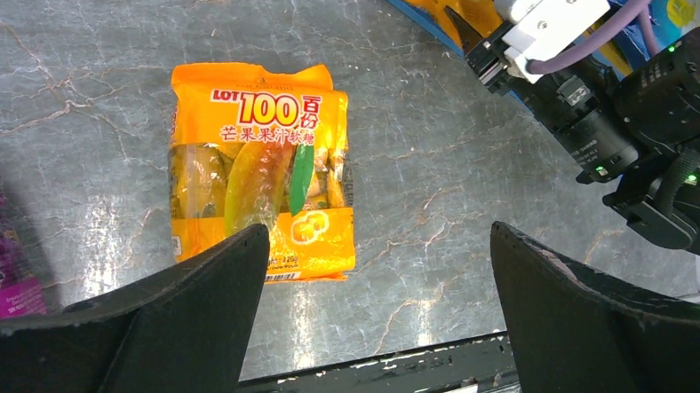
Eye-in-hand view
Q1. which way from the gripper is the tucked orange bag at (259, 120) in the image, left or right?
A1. Left

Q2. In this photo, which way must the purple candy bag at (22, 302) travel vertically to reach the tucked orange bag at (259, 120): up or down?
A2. Up

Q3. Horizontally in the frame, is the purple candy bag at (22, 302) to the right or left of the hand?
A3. Left

